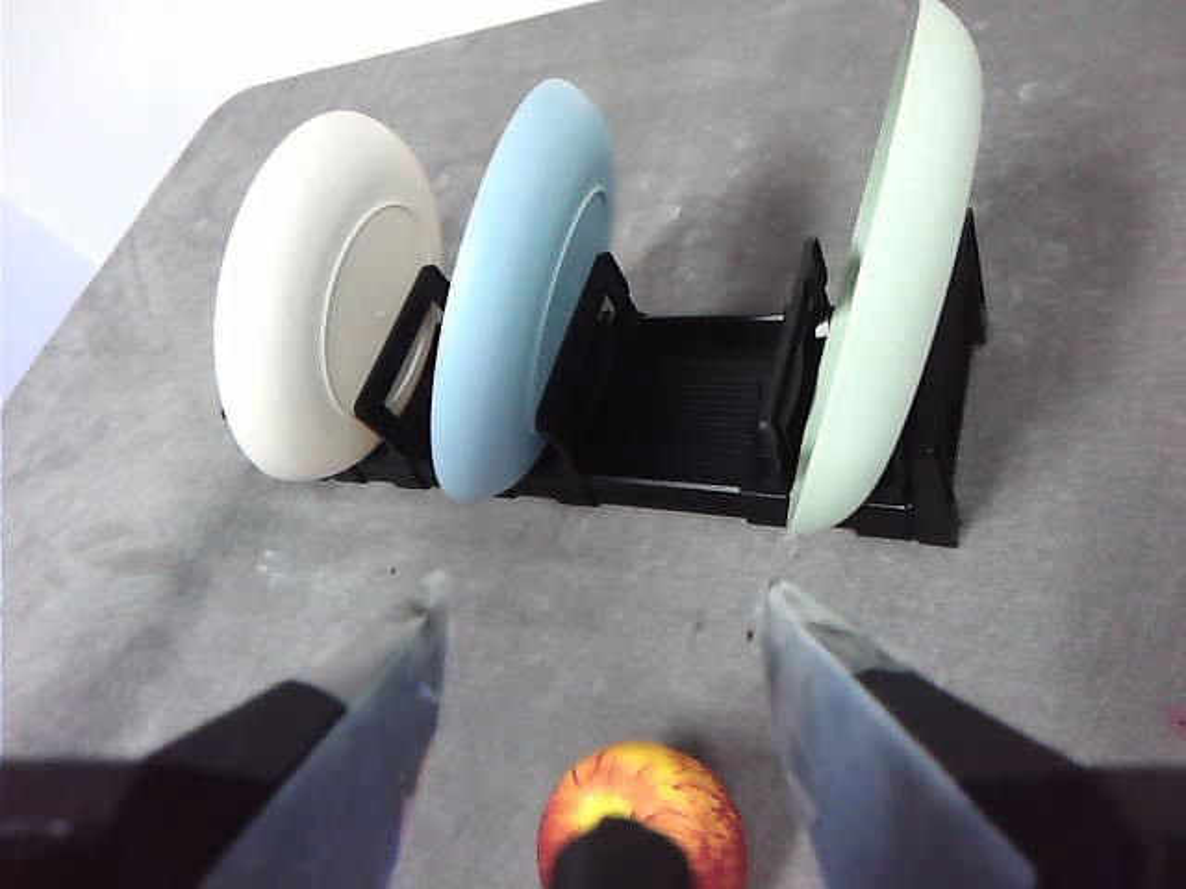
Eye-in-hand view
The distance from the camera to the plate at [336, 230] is 39.8 cm.
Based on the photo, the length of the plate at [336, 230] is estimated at 18.3 cm.
